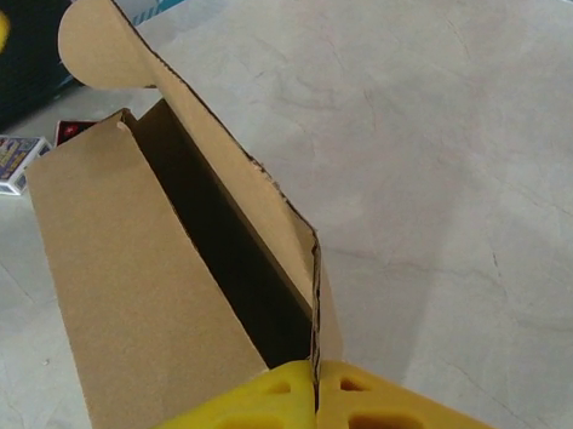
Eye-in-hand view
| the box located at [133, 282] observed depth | 14.8 centimeters. |
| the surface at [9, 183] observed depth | 44.0 centimeters. |
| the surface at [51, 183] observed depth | 18.9 centimeters. |
